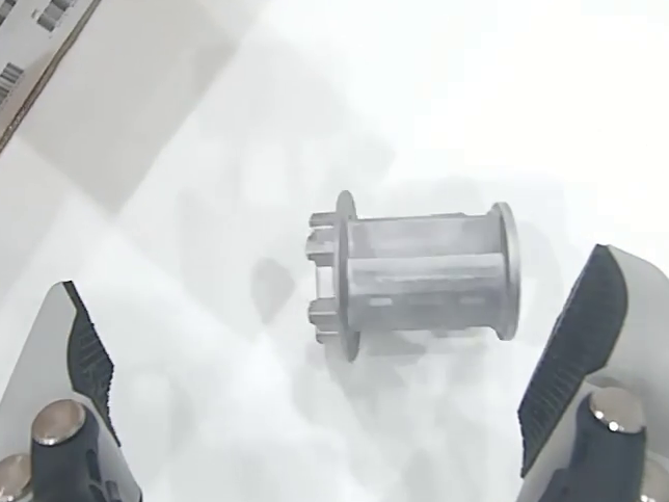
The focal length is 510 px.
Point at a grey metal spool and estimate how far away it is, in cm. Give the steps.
Pixel: (445, 271)
Edges: (315, 275), (518, 269)
Apparent size = √((518 − 315)² + (275 − 269)²) = 203 px
Physical size ≈ 6.3 cm
Distance from the camera = focal length × physical size / apparent size = 510 × 6.3 / 203 = 15.8 cm
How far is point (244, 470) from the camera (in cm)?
21.9
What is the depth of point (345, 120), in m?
0.22
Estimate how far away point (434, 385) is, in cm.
20.0
